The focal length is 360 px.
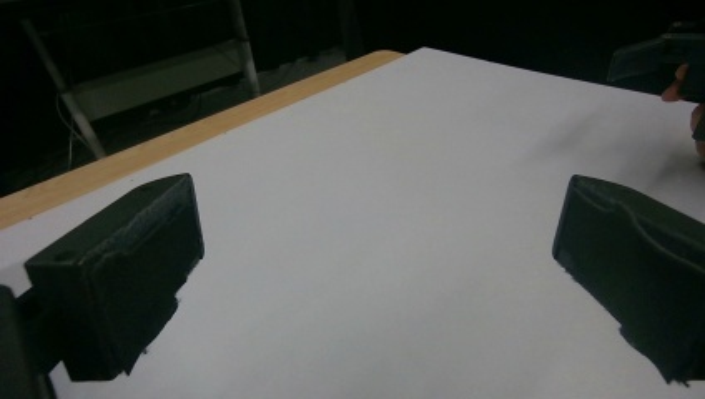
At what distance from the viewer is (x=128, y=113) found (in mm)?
1872

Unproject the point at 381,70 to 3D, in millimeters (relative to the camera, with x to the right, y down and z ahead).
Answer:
(46, -206, 575)

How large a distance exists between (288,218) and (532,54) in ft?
2.343

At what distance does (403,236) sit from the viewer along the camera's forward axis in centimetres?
28.5

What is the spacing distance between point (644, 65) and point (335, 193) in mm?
277

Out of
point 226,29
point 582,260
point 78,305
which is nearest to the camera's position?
point 78,305

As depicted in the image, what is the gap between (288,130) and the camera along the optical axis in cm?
42.8

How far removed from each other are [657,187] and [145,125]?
2137 millimetres

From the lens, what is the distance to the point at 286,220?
30.5cm

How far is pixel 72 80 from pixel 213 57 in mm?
562

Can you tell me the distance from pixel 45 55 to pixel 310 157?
1.374 m

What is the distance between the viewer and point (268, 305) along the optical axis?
0.787ft

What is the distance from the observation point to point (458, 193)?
324 mm

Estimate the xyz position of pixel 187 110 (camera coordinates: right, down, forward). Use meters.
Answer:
(-0.932, -0.503, 2.022)

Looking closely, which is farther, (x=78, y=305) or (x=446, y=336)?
(x=446, y=336)

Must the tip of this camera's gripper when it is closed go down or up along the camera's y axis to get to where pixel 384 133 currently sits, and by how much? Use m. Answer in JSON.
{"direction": "up", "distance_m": 0.078}

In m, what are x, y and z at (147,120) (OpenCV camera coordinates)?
(-1.120, -0.432, 1.955)

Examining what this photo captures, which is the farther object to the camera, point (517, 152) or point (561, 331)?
point (517, 152)

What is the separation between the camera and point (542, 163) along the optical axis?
0.354 metres

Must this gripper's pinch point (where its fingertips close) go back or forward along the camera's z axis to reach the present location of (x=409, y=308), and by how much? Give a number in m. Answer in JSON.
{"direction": "forward", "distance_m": 0.122}

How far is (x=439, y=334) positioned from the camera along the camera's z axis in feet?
0.715

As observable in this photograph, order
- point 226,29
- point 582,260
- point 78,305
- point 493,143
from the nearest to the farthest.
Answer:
1. point 78,305
2. point 582,260
3. point 493,143
4. point 226,29

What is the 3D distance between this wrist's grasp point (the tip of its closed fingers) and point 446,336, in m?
0.141

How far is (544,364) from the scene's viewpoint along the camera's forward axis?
0.202 metres

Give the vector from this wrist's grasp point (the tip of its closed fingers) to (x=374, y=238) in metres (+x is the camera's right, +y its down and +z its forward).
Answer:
(0.008, 0.029, 0.173)

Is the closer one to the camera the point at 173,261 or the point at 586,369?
the point at 173,261

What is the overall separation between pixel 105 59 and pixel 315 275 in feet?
5.754
